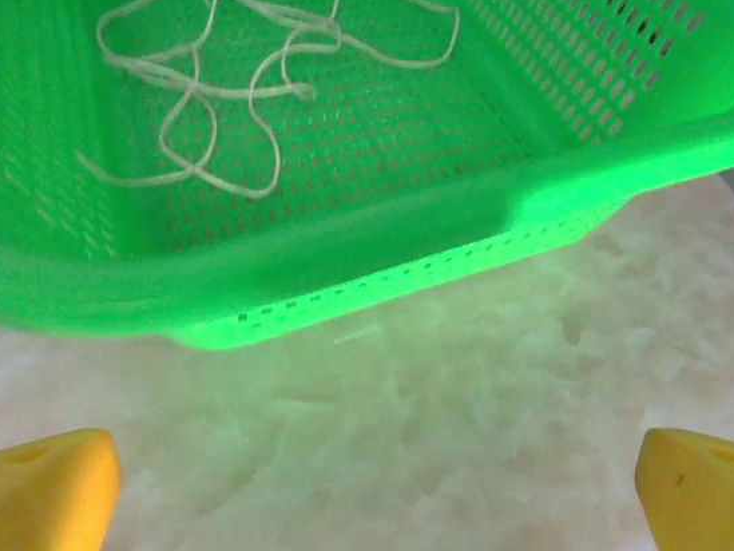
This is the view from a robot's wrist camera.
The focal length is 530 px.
I'm trying to aim at the green basket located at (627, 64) — tell me the sideways and up/down shift.
103 millimetres right, then 51 millimetres up.
What's the remaining forward stroke to the green basket?
159 millimetres.
